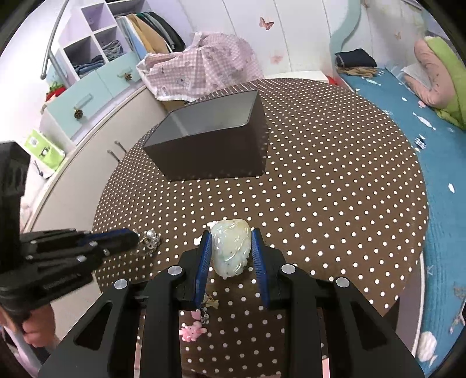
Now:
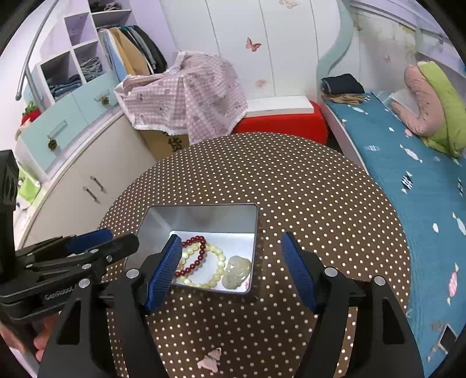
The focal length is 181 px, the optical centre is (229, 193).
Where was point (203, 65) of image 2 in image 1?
[219, 41]
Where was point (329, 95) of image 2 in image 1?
[343, 68]
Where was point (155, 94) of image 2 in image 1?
[176, 67]
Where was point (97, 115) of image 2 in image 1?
[121, 89]
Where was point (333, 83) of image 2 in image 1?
[346, 57]
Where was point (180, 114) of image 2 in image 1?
[200, 83]
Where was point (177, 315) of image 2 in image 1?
[183, 198]
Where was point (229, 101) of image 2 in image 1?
[247, 74]
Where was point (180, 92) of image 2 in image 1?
[199, 63]
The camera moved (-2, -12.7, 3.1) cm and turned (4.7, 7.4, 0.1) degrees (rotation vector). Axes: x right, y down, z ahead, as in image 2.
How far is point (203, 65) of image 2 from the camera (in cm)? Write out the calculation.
In image 1: (219, 41)
Lens distortion: too large to triangulate
Estimated depth ≈ 86.9 cm
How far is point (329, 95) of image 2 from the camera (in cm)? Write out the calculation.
In image 1: (343, 68)
Lens distortion: too large to triangulate
Estimated depth ≈ 103.3 cm
